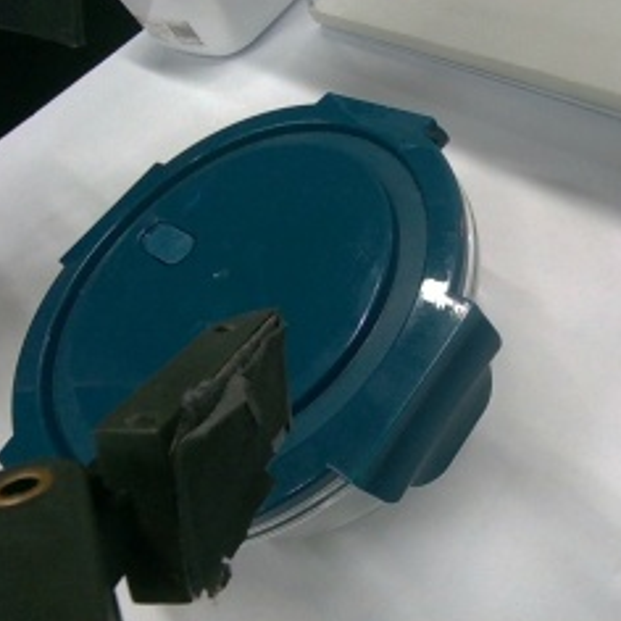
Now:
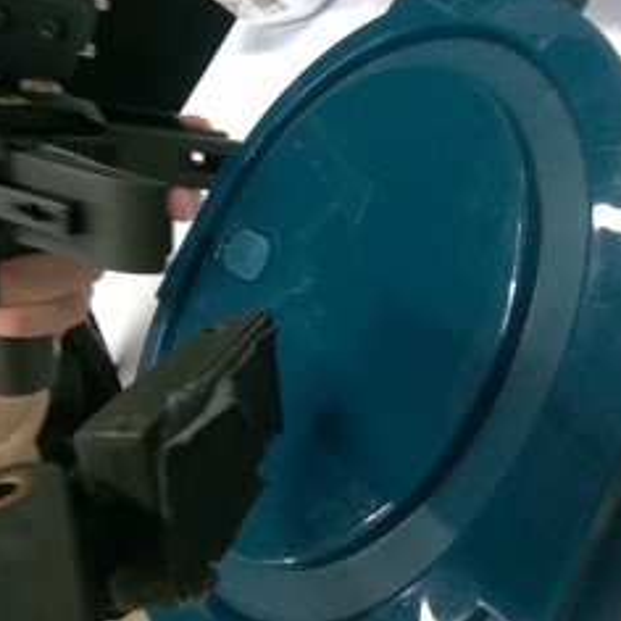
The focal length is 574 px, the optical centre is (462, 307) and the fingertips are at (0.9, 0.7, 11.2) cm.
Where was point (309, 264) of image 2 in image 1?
[223, 261]
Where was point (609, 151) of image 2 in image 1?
[443, 234]
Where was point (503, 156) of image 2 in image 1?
[381, 222]
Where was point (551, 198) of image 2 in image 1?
[404, 255]
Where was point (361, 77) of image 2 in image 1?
[283, 140]
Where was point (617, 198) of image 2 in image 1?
[440, 263]
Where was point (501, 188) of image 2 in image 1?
[376, 242]
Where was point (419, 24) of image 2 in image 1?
[337, 121]
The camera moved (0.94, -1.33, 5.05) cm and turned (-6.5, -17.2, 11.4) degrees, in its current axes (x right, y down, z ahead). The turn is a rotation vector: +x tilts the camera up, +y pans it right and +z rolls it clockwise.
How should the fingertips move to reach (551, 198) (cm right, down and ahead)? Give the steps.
Same point in image 1: (404, 255)
Lens distortion: small
With the camera's turn undone = (404, 255) rotated by (6.5, 17.2, -11.4) degrees = (561, 183)
Shift in y = 183 - 198 = -15 px
Pixels from centre = 183 - 307 = -124 px
Depth = (focal length * move down - pixels from centre * move ahead) / shift = (574 * (-1.33) - (-124) * 5.05) / (-15) = (-763.42 - (-626.2)) / (-15) = -137.22 / (-15) = 9.1 cm
Right of the camera = (x - centre x) * depth / focal length = (551 - 462) * 9.1 / 574 = 1.4 cm
Down from the camera = (y - centre y) * depth / focal length = (198 - 307) * 9.1 / 574 = -1.7 cm
Offset = (right, down, depth) - fingertips = (1.4, -1.7, 9.1) - (0.9, 0.7, 11.2) = (0.5, -2.4, -2.1) cm
Would the fingertips close on that exact spot? no
